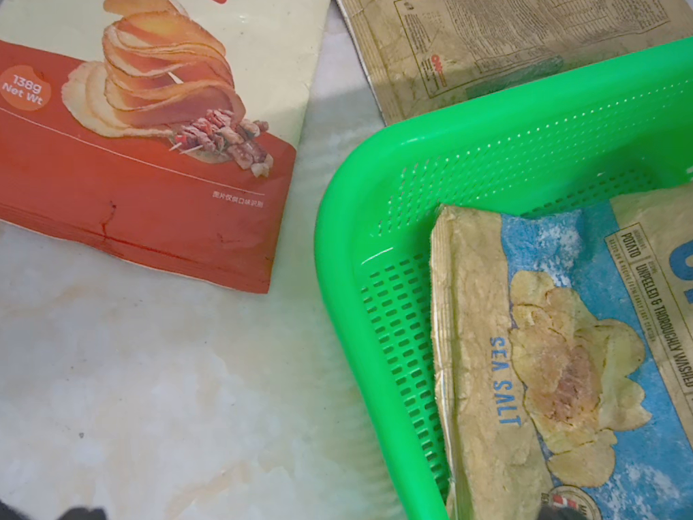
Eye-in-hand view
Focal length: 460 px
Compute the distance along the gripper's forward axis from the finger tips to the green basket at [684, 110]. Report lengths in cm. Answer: The green basket is 27.9 cm ahead.
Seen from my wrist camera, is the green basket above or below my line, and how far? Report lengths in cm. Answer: It's 2.9 cm up.
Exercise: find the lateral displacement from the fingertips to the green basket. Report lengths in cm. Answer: Roughly 27.5 cm right for the green basket.
